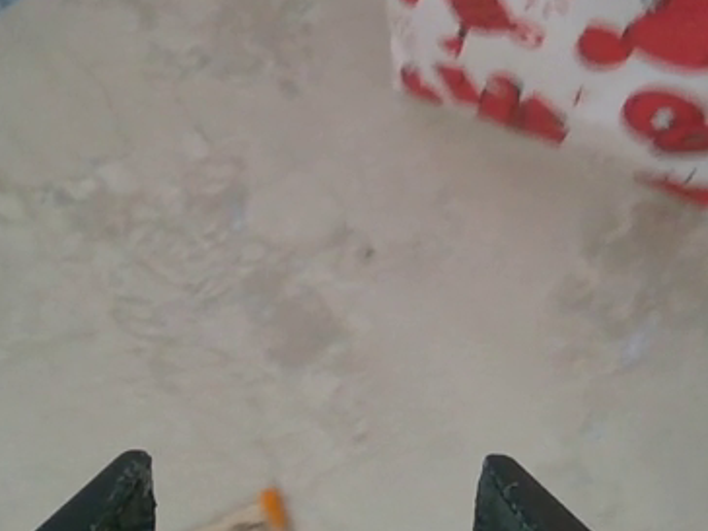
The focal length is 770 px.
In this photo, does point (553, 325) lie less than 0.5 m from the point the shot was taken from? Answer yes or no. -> yes
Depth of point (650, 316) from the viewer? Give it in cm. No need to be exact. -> ~36 cm
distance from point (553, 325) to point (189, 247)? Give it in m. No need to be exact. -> ~0.21 m
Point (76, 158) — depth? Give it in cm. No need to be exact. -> ~50 cm
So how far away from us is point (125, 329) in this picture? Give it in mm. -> ~423 mm
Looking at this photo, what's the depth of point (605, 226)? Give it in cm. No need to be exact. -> ~39 cm
